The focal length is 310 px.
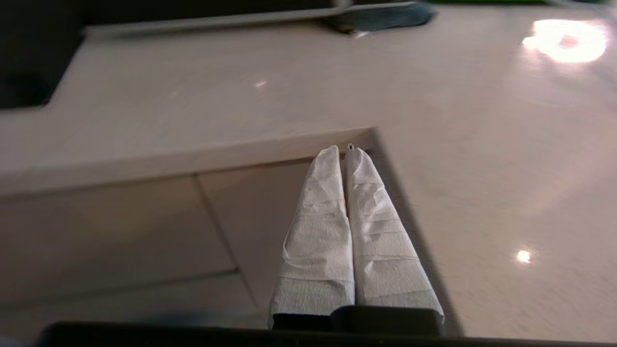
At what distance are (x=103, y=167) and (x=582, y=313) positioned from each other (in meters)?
0.453

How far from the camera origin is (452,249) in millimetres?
272

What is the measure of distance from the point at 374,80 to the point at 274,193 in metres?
0.203

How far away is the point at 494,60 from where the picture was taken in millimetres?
447

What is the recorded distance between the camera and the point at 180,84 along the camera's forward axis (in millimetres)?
415

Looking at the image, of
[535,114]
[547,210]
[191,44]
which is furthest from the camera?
[191,44]

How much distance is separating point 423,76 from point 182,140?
324 millimetres

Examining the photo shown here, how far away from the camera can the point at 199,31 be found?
19.85 inches

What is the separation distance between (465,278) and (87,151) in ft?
1.318

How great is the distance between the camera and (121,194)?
0.337m

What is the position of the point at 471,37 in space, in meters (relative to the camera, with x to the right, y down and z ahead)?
(0.259, -0.218, 0.489)

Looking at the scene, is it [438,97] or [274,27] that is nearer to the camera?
[438,97]

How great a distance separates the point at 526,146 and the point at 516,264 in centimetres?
15.0

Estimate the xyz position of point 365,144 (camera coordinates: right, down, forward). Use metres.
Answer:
(0.066, -0.035, 0.370)

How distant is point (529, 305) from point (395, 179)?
152 mm

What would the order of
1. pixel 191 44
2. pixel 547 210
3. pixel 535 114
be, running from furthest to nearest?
pixel 191 44 → pixel 535 114 → pixel 547 210

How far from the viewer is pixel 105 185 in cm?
32.3

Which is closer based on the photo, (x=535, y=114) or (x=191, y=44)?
(x=535, y=114)

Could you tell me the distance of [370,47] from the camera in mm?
470

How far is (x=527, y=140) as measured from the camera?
349mm

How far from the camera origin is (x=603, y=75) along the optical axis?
41.1 cm

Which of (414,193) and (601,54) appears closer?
(414,193)

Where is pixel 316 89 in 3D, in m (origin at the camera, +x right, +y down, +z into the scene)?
(0.010, -0.110, 0.407)
